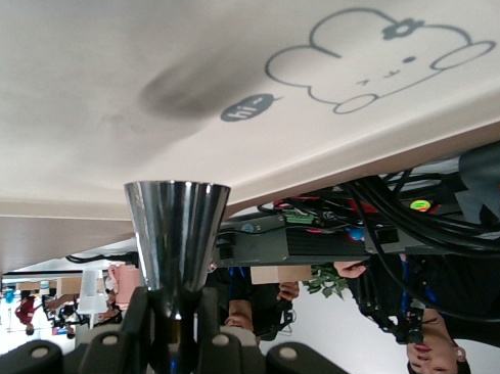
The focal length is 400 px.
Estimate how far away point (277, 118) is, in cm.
17.5
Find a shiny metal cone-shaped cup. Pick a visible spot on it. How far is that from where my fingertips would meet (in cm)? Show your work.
Where the fingertips would meet: pixel (174, 325), depth ~ 16.4 cm
Shiny metal cone-shaped cup: pixel (177, 215), depth ~ 13.6 cm
Ahead = object depth - fingertip depth = 13.6 - 16.4 = -2.8 cm
Right of the fingertips ~ 0.3 cm
Down from the fingertips ~ -4.9 cm
Distance = sqrt(ahead**2 + right**2 + down**2) = sqrt((-2.8)**2 + 0.3**2 + (-4.9)**2) = 5.7 cm
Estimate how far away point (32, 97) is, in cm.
14.2
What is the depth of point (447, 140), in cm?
22.0
